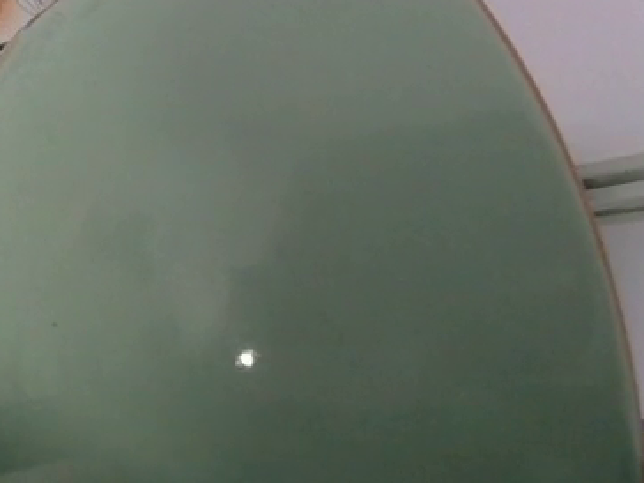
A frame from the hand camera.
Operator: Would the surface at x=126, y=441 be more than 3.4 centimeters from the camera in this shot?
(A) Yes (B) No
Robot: (A)
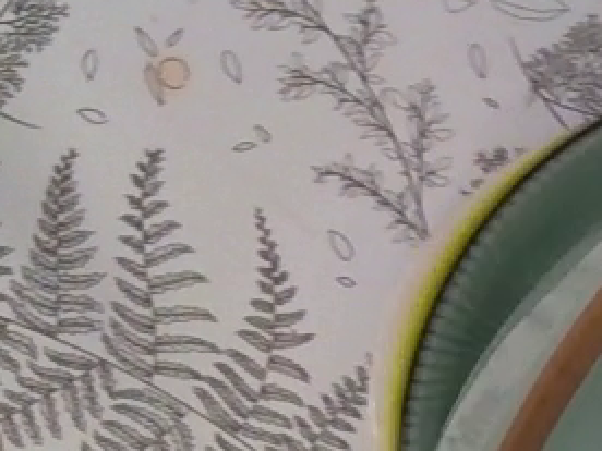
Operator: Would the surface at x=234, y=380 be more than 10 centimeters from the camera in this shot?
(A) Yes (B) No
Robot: (A)
